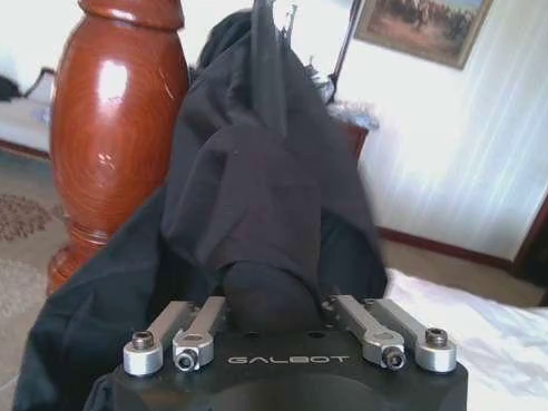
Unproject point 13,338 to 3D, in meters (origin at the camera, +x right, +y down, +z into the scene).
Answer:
(-0.988, 0.504, 1.622)

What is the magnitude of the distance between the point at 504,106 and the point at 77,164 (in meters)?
3.604

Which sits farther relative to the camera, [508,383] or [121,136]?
[508,383]

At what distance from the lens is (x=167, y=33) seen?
0.829ft

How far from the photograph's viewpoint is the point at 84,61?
23.9 centimetres

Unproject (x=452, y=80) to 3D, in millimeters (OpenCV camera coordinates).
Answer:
(1299, -910, 3230)

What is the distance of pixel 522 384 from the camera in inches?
45.82

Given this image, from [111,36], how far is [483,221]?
3.812 meters

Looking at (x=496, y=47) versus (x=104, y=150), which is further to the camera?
(x=496, y=47)

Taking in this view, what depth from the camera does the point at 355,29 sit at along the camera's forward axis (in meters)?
3.100

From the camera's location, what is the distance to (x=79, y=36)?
24.1 centimetres

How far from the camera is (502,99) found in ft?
10.745

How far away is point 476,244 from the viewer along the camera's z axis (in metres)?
3.681

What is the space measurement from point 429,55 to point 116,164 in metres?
3.316

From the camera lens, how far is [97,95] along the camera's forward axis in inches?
9.49

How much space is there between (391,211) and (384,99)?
89.3 centimetres

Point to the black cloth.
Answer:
(255,198)

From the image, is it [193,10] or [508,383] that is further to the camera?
[193,10]
